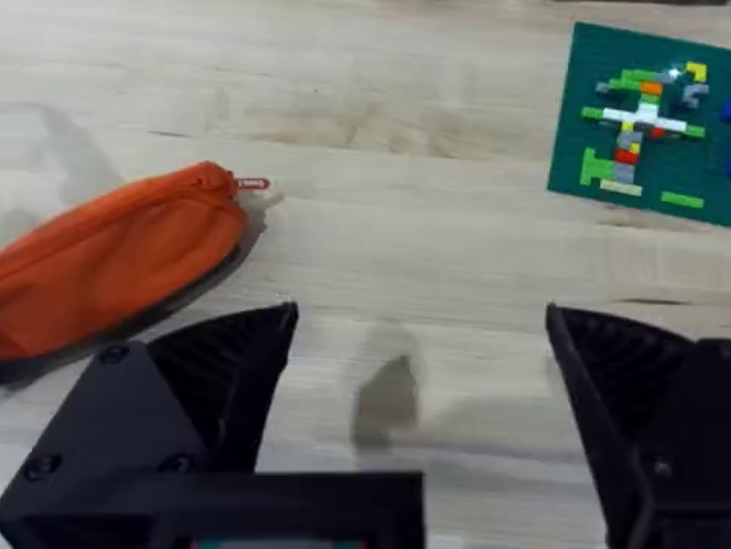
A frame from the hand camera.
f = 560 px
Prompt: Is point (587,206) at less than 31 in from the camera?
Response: Yes.

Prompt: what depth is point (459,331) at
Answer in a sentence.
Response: It's 16.3 in away.

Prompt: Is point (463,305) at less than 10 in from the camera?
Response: No.

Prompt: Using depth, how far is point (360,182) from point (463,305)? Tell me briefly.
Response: approx 5.1 in

